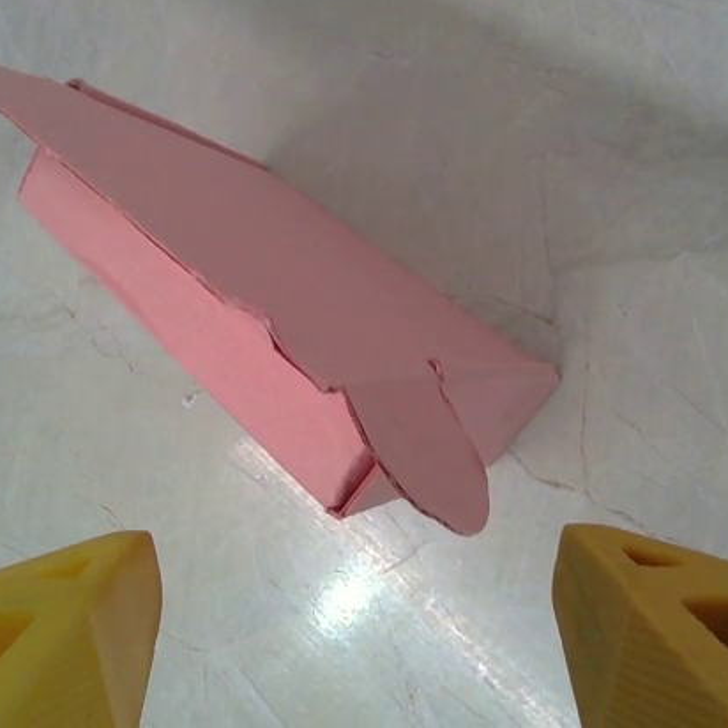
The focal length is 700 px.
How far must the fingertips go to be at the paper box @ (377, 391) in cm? 3.7
